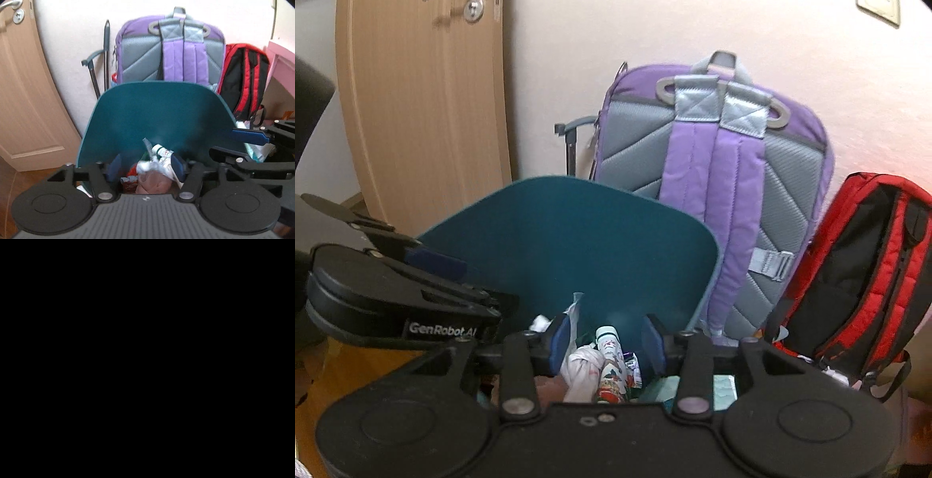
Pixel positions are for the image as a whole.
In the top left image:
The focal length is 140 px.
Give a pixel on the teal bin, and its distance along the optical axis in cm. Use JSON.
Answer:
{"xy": [156, 114], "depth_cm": 32.5}

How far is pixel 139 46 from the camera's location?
295 millimetres

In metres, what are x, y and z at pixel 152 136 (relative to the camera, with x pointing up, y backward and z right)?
(-0.037, -0.373, 0.017)

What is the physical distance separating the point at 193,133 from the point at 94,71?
0.38 m

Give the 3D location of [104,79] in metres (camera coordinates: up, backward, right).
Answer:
(0.172, -0.511, -0.166)

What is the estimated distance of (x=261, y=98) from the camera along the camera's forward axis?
46.2cm

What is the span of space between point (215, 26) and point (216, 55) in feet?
0.68

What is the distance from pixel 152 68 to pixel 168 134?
177mm

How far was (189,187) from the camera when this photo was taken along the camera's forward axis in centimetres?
6.5

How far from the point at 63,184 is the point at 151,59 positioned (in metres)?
0.32

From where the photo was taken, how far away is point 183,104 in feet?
0.99

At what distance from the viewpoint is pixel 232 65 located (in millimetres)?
415

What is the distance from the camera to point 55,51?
424mm

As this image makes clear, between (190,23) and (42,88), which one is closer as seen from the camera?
(190,23)

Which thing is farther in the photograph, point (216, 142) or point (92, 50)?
point (92, 50)

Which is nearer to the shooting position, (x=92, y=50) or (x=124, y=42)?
(x=124, y=42)

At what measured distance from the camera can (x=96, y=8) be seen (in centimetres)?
33.4

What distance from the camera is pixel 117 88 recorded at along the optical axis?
265mm
